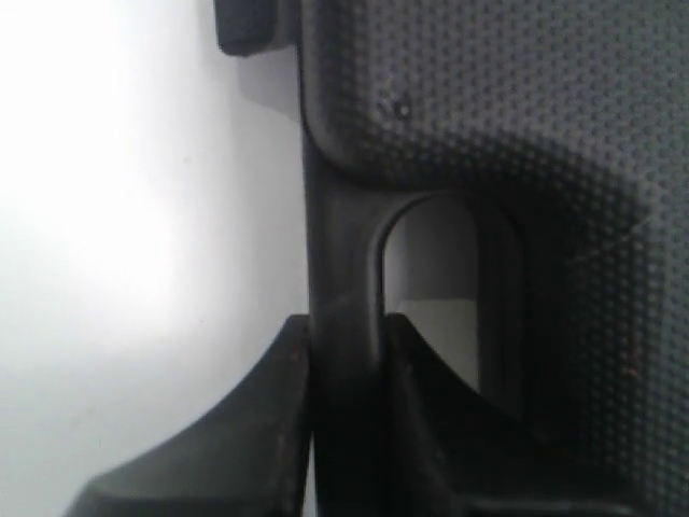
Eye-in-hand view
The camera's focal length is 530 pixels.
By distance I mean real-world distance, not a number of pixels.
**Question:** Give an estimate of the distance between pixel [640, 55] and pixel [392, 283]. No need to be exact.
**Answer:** 75 millimetres

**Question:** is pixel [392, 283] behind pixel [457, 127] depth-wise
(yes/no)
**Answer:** Yes

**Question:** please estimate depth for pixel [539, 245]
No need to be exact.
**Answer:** 84 millimetres

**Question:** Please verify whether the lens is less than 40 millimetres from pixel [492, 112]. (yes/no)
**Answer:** No

